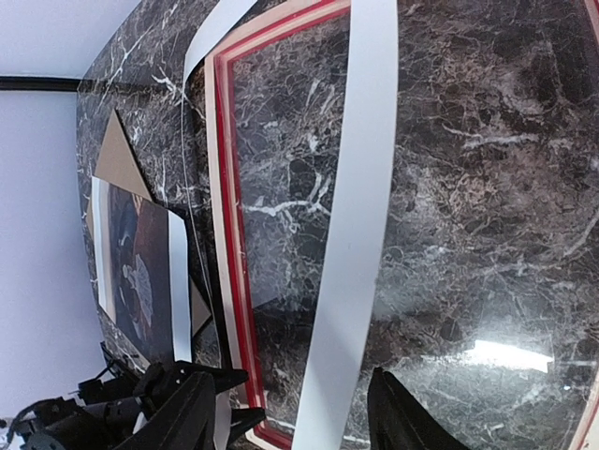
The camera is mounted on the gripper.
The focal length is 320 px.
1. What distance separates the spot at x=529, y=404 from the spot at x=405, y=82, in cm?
~23.5 centimetres
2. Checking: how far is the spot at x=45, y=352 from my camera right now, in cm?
~62.2 centimetres
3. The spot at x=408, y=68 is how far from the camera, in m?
~0.185 metres
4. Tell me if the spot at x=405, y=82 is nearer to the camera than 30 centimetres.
yes
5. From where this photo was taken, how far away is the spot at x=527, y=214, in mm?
~151 millimetres
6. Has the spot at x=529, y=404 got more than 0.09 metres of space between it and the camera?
yes
